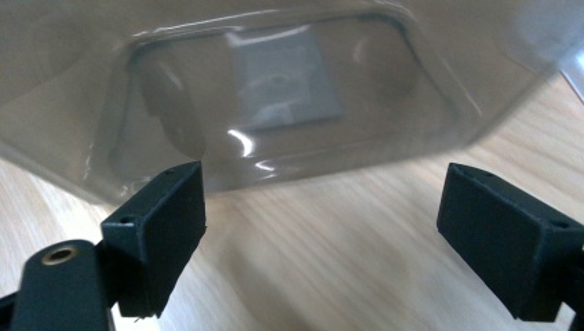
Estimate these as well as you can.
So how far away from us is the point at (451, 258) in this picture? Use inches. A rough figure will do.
About 4 inches
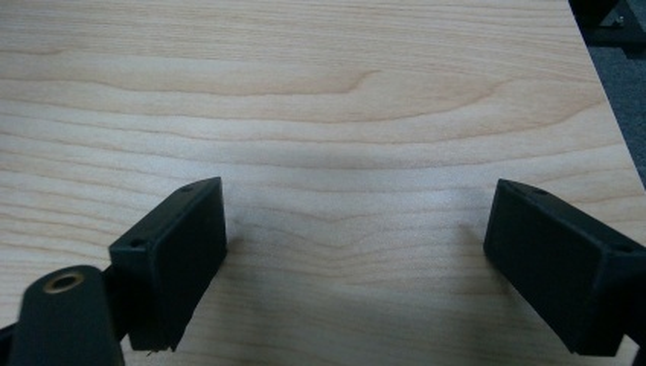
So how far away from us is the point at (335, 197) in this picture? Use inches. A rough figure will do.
About 4 inches
